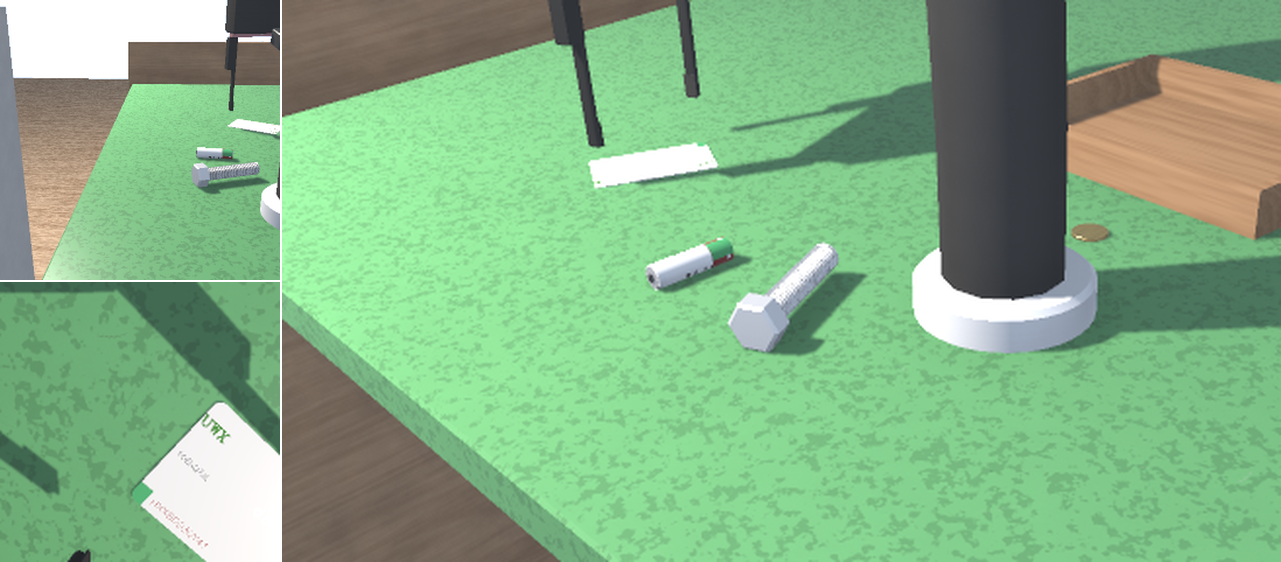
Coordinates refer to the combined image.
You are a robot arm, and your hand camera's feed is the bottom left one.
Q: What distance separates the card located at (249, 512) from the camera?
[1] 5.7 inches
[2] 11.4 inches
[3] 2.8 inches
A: 1
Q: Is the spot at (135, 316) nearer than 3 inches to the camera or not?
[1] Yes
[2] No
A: 2
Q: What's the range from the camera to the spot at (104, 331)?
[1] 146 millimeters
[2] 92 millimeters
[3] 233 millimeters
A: 1
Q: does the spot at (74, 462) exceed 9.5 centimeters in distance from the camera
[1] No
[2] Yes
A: 2
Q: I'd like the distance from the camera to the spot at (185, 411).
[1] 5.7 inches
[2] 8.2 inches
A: 1
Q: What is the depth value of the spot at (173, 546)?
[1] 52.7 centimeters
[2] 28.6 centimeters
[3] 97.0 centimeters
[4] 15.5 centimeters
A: 4
